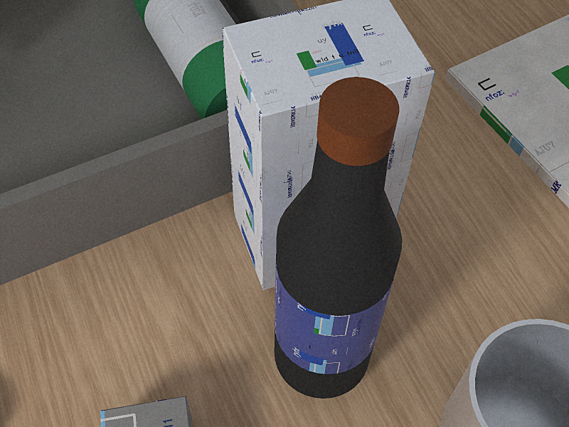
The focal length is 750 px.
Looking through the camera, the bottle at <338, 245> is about 32 cm away.
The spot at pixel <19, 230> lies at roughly 46 cm from the camera.
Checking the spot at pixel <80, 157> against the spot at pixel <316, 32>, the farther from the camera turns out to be the spot at pixel <80, 157>.
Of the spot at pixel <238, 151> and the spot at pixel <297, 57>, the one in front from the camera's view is the spot at pixel <297, 57>.
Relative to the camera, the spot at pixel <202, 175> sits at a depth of 51 cm.
